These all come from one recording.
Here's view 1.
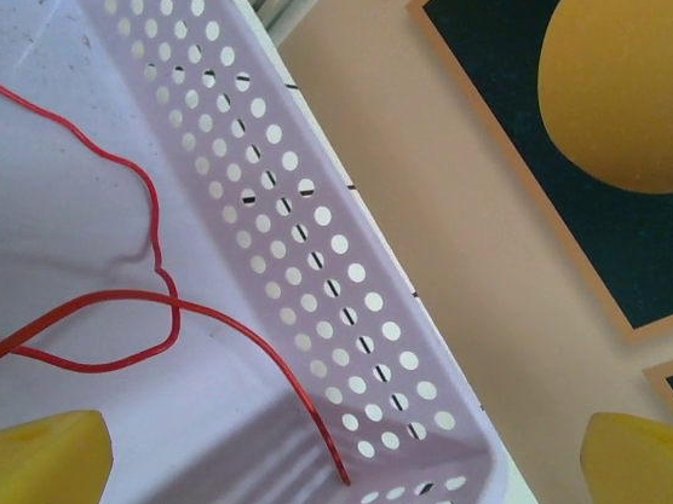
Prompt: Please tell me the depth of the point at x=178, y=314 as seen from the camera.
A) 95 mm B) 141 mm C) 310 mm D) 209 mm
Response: D

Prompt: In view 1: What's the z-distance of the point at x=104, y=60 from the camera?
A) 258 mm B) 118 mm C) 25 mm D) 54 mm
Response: A

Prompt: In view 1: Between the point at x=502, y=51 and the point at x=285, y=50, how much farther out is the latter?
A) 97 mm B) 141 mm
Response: A

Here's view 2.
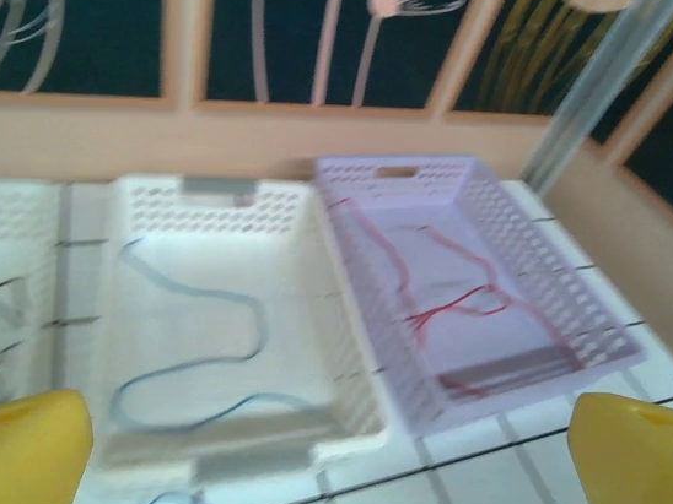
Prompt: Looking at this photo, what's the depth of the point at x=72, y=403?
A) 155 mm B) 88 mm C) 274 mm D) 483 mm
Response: B

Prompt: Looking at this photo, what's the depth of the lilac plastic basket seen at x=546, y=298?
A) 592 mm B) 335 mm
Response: A

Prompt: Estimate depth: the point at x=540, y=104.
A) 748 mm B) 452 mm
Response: A

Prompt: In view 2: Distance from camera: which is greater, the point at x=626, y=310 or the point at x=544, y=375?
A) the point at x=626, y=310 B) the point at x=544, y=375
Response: A

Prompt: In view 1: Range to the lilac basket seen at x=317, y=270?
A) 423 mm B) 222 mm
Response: B

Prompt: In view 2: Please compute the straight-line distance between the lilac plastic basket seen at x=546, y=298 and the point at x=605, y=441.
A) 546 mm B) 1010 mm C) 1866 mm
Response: A

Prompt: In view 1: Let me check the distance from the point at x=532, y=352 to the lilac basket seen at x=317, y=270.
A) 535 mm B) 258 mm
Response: B

